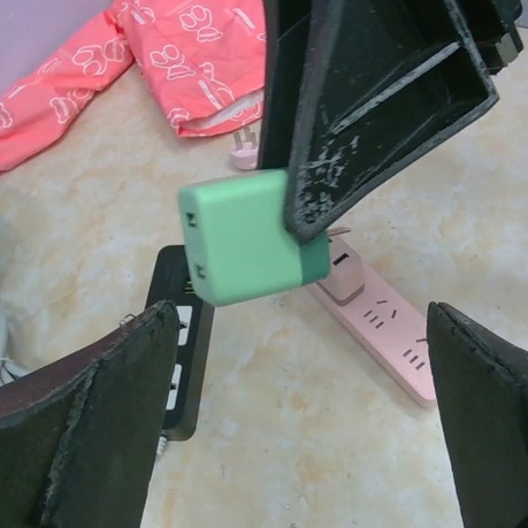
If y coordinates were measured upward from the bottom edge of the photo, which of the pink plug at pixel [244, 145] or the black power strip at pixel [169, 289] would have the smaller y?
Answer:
the black power strip
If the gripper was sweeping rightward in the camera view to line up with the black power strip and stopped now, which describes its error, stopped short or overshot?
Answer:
overshot
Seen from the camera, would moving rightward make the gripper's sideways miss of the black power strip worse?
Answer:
yes
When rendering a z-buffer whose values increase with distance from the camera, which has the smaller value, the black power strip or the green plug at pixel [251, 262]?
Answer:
the green plug
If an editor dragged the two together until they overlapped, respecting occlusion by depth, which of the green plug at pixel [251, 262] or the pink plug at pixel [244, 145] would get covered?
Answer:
the pink plug
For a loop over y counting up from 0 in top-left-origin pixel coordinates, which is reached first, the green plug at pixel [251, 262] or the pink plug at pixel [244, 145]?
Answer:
the pink plug
